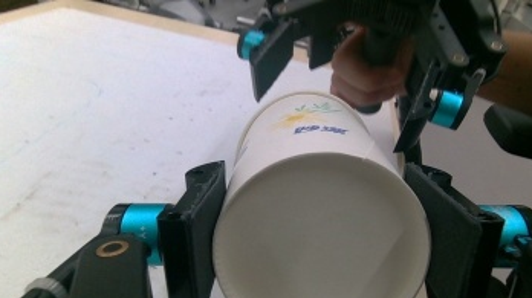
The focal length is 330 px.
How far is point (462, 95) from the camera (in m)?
0.155
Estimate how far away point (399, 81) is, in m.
0.234
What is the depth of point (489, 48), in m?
0.164
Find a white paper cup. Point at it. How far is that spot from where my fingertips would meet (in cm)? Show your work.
Where the fingertips would meet: pixel (312, 205), depth ~ 11.4 cm
White paper cup: pixel (321, 245), depth ~ 8.2 cm
Forward = object depth - fingertip depth = 8.2 - 11.4 = -3.2 cm
Right of the fingertips ~ 0.0 cm
Down from the fingertips ~ 0.8 cm
Distance = sqrt(forward**2 + right**2 + down**2) = sqrt((-3.2)**2 + 0.0**2 + 0.8**2) = 3.3 cm
